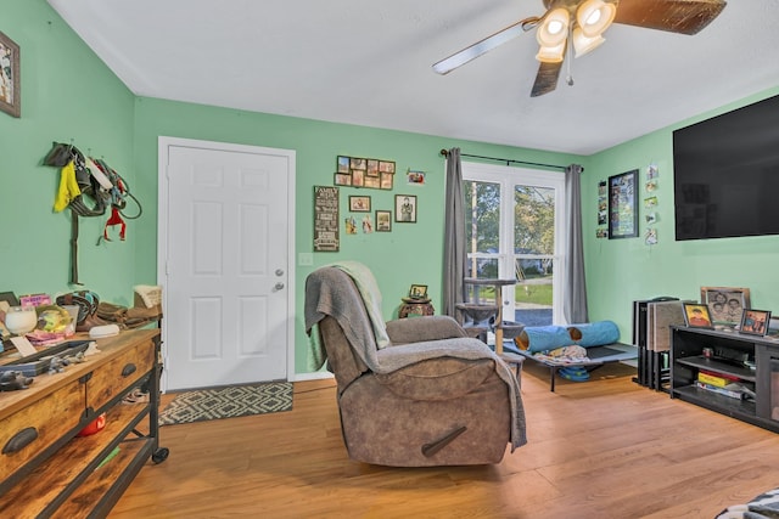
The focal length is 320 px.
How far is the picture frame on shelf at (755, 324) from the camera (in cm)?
217.2
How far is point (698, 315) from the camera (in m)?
2.482
